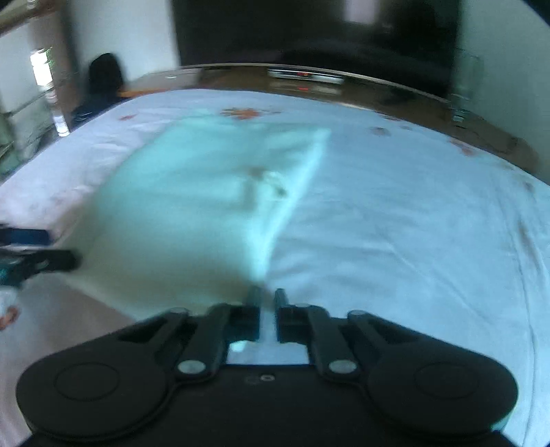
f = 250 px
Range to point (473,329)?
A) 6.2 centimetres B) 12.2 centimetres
B)
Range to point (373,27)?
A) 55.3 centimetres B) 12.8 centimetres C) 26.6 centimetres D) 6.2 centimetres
A)
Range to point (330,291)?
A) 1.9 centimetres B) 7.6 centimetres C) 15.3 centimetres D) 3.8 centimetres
C)
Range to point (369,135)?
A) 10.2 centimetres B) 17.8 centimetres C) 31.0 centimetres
C)
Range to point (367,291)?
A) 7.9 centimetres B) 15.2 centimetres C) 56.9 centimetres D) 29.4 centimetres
B)
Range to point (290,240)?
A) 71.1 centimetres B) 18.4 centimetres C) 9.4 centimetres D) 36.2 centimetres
B)
